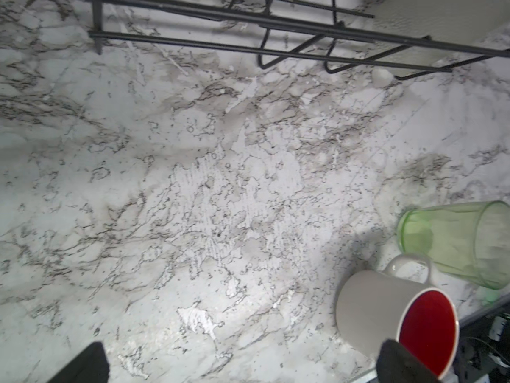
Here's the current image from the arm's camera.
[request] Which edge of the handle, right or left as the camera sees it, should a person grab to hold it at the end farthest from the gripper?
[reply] Right
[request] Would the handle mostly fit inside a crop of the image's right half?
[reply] Yes
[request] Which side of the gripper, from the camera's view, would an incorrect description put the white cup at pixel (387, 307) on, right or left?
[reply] Left
